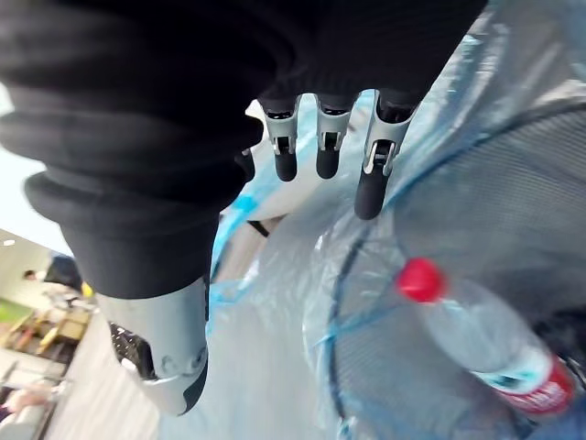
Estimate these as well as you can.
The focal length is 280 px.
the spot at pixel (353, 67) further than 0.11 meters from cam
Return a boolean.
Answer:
false
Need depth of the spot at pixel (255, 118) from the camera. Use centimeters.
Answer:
6.2 centimeters
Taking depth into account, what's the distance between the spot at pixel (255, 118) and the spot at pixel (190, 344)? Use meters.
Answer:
0.060 meters
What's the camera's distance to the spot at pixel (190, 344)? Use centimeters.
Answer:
7.5 centimeters
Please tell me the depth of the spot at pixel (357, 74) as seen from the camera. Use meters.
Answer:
0.066 meters
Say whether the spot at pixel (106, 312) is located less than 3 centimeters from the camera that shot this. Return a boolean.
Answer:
false
